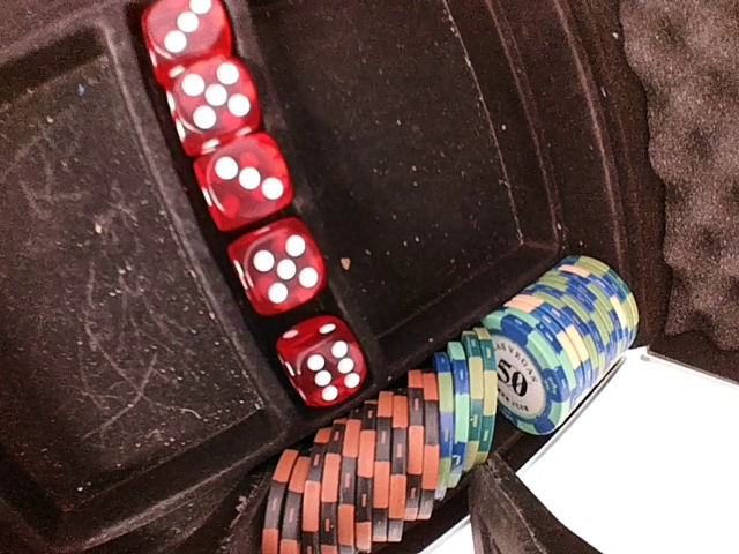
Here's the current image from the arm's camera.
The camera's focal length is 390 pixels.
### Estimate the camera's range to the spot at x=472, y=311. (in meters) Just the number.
0.105

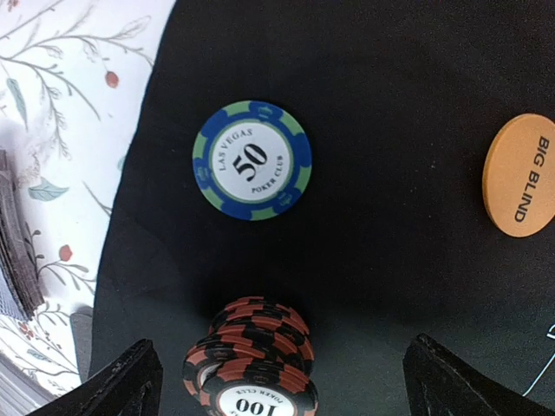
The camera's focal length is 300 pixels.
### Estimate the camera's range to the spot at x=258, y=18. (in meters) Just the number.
0.084

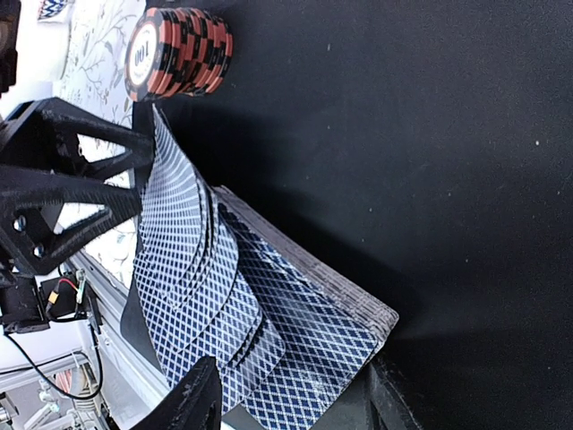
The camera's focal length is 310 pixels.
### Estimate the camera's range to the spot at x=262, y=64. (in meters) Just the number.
0.105

